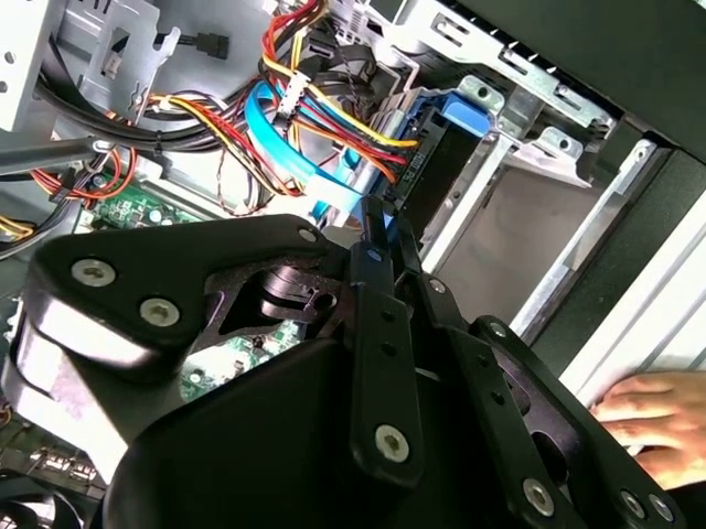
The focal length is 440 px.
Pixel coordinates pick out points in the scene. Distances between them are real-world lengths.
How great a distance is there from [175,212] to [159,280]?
0.249m

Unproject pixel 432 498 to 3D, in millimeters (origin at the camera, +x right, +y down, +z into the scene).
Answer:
(13, 37, 68)

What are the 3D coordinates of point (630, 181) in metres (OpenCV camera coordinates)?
(0.099, -0.029, 0.154)

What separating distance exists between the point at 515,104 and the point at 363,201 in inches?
2.63

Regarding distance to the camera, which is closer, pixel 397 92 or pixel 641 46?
pixel 641 46

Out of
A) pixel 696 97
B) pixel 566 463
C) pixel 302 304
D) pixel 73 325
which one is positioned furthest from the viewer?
pixel 696 97

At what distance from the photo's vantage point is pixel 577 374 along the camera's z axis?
38.1cm

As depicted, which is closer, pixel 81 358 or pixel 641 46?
pixel 81 358

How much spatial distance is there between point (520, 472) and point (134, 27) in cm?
26.6

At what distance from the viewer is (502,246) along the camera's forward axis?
0.258 meters

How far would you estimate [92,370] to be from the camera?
67 millimetres

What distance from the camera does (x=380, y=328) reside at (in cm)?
8.9

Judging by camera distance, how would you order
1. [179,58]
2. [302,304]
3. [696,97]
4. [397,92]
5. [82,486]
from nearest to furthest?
1. [302,304]
2. [696,97]
3. [397,92]
4. [179,58]
5. [82,486]

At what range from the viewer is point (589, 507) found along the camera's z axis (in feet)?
0.268

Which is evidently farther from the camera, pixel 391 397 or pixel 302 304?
pixel 302 304

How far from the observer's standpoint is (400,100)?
20.0cm

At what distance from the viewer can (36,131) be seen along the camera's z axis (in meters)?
0.217

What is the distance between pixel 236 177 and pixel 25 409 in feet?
0.810

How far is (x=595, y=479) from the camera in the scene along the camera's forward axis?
8.4 cm

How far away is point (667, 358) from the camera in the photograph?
0.378m

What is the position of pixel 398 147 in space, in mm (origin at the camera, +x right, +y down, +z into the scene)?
(17, -41, 155)

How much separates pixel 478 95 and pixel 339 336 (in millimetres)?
105
